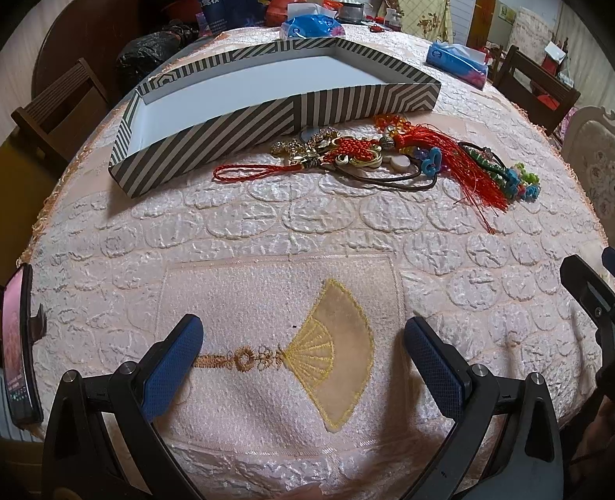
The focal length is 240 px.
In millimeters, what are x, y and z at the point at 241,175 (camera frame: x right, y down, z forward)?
(-47, -53, 163)

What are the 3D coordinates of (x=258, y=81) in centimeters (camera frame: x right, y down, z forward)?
(-6.1, -21.5, 24.9)

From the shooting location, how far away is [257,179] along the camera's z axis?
0.527 ft

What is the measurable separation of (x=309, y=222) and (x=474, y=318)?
0.374ft

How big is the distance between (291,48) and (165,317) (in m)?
0.399

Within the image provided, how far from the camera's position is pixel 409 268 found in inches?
5.02

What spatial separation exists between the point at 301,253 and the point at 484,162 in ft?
0.580

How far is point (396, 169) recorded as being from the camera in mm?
164

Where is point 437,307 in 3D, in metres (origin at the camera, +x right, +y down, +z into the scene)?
(0.071, 0.031, 0.115)

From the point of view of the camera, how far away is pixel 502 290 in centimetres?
11.8

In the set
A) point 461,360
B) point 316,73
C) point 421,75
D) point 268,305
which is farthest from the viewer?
point 316,73

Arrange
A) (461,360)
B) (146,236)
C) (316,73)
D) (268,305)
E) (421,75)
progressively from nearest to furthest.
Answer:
(461,360), (268,305), (146,236), (421,75), (316,73)

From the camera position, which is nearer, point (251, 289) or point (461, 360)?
point (461, 360)

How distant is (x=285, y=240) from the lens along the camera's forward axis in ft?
0.446

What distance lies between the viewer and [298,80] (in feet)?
0.808

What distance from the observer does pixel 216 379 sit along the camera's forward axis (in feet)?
0.324

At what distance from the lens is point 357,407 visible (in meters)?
0.092

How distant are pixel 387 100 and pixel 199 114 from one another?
0.193m

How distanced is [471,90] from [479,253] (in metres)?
0.393

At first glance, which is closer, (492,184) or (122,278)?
(122,278)

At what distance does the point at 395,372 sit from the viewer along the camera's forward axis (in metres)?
0.100

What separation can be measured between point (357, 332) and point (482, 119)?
0.334 meters

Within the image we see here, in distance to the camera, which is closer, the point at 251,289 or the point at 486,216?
the point at 251,289
